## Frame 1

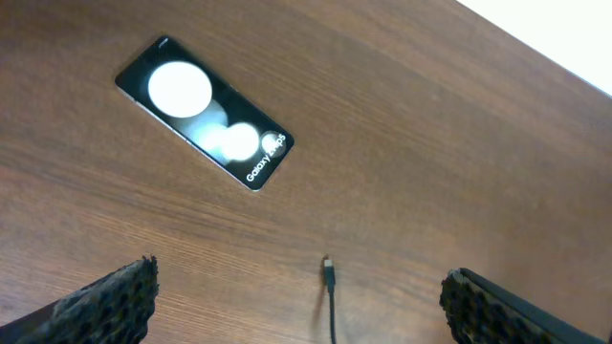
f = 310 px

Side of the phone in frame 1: left.
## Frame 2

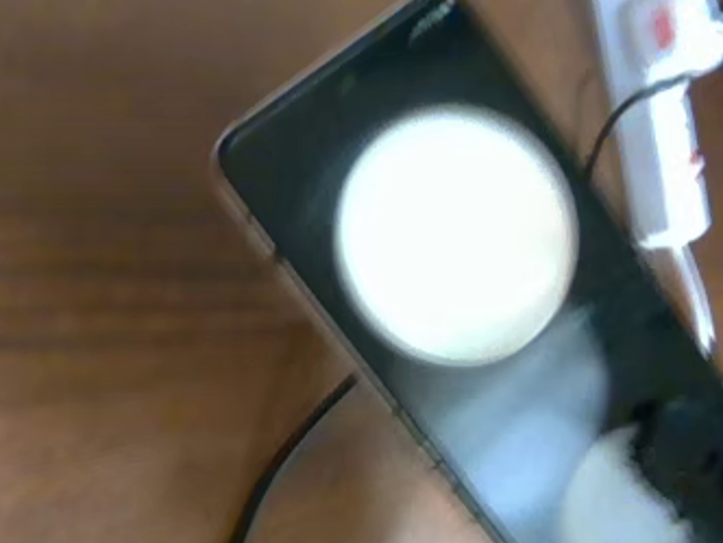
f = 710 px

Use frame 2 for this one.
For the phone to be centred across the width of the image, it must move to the left.
